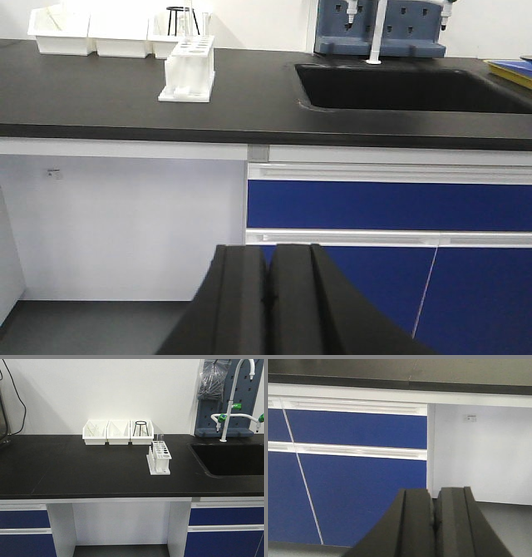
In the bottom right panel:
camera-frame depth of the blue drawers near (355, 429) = 0.78 meters
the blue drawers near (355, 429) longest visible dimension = 0.38 meters
